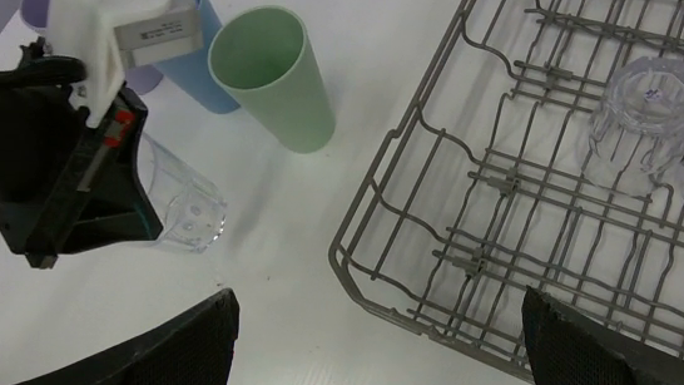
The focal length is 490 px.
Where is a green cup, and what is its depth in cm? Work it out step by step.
Position in the image: (262, 60)
Edge pixels: (245, 11), (290, 149)
Apparent span = sqrt((290 - 245)^2 + (149 - 11)^2) = 145 px
Actual span: about 13.3 cm
Distance = focal length * actual span / apparent span = 490 * 13.3 / 145 = 44.9 cm
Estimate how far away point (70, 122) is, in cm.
23.6
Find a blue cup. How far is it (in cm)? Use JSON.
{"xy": [187, 70], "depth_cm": 46.2}
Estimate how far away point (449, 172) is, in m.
0.468
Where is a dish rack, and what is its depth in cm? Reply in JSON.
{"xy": [474, 211], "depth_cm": 44.8}
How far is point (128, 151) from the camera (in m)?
0.265
